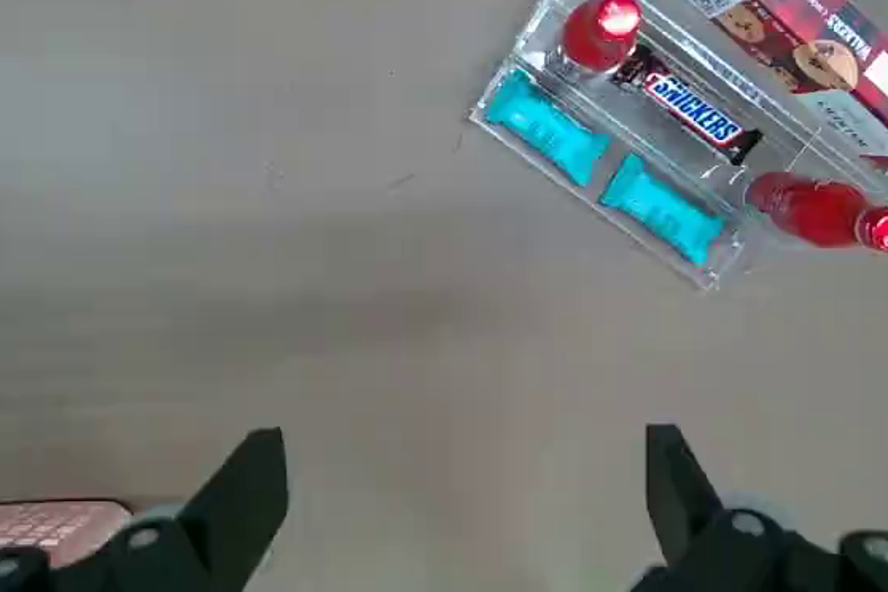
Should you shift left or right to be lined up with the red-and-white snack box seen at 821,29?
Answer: Right, no doubt.
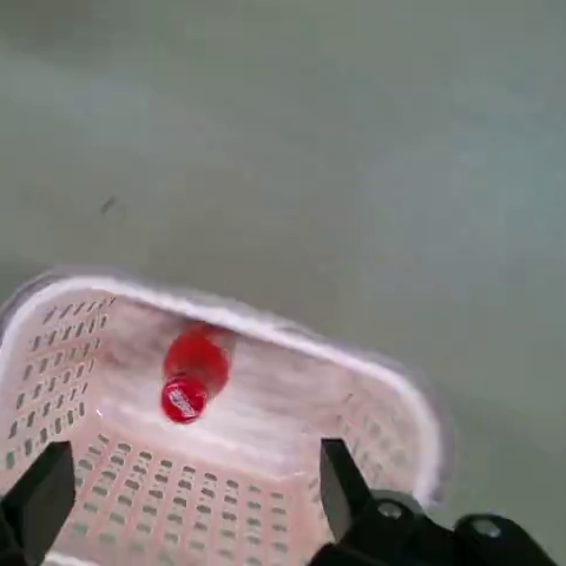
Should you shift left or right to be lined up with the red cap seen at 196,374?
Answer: Left, no doubt.
